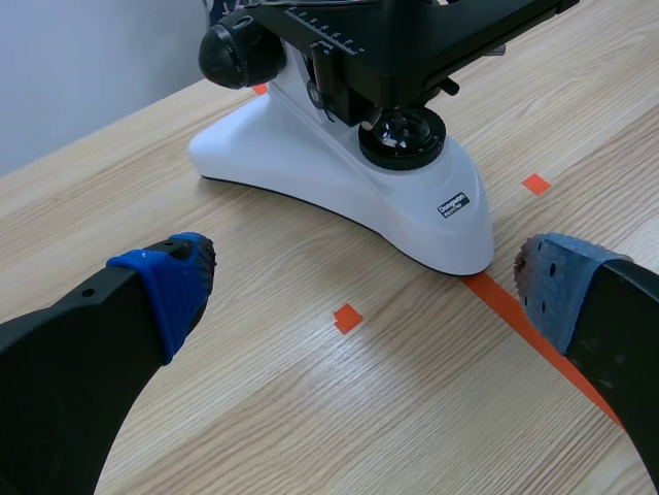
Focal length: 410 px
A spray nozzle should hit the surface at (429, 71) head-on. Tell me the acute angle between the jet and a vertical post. around 84°
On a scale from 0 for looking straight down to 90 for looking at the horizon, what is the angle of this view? around 35°
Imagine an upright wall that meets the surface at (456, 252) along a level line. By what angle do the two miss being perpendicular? around 66°
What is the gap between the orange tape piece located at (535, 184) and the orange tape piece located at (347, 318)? around 7.7 in
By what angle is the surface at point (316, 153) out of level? around 28°
